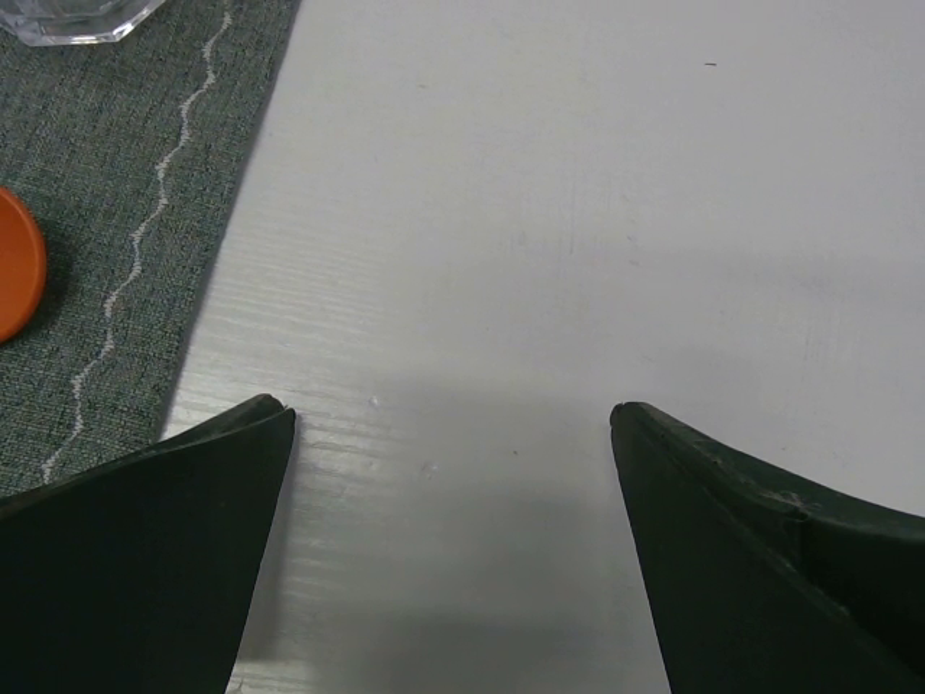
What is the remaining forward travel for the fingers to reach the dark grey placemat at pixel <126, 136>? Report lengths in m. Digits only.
0.075
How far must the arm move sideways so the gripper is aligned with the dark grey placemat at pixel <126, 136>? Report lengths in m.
left: 0.098
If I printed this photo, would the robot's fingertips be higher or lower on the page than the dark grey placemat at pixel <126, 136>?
lower
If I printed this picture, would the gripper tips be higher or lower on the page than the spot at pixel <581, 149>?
lower
